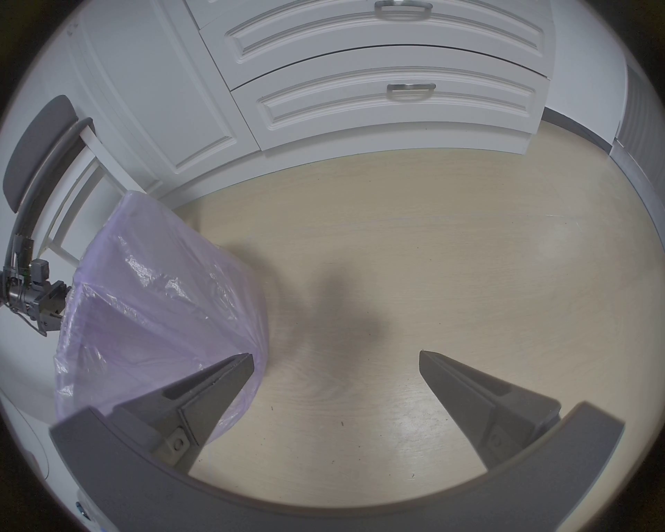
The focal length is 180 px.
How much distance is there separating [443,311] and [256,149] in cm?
57.2

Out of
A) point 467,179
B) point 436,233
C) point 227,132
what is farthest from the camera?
point 227,132

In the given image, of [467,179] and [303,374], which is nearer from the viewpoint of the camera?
[303,374]

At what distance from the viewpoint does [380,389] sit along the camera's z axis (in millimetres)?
195

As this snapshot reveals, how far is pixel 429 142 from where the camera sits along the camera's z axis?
386 mm

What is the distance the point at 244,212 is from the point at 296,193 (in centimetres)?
15.3

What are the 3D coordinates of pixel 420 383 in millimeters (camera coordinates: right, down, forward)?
(109, 145, 186)

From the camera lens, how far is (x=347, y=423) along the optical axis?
0.181 meters

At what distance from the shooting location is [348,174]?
41.2 centimetres

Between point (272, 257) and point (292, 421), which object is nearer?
point (292, 421)

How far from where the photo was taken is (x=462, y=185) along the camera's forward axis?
31.6 centimetres

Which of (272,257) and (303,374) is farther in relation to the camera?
(272,257)

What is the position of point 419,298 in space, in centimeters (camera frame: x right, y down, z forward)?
(12.4, 4.5, 23.8)

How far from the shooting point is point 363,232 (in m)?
0.316

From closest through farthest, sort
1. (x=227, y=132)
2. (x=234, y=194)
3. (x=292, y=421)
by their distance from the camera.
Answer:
(x=292, y=421) → (x=227, y=132) → (x=234, y=194)

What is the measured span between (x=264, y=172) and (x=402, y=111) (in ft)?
1.399

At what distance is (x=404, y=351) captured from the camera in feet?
0.689

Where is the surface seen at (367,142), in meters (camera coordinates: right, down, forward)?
(0.094, -0.327, 0.415)

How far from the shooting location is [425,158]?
0.382 metres

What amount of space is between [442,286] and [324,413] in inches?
9.44

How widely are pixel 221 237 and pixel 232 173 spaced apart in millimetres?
250

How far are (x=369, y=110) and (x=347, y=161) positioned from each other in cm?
14.4

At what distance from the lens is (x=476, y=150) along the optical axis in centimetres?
36.6
